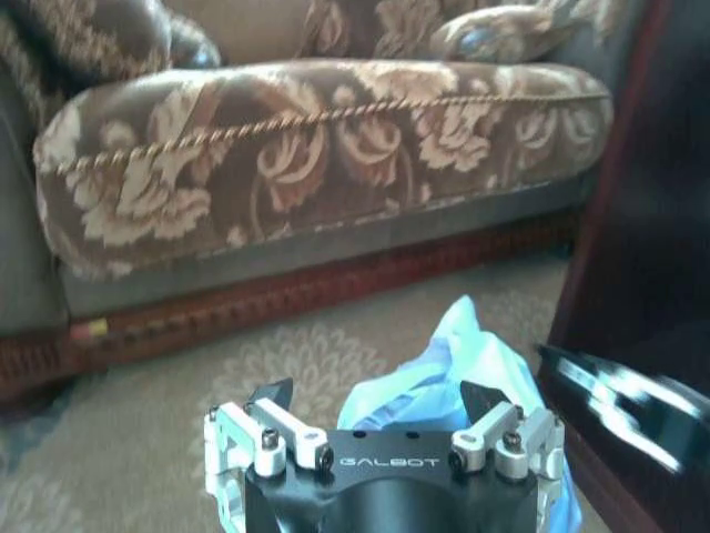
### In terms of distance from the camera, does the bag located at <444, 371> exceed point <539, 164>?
no

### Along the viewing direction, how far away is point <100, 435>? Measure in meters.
0.710 meters

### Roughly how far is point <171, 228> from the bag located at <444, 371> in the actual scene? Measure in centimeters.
47.3 centimeters

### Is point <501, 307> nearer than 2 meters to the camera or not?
yes

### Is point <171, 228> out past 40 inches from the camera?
no

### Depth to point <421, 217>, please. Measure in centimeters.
91.8 centimeters

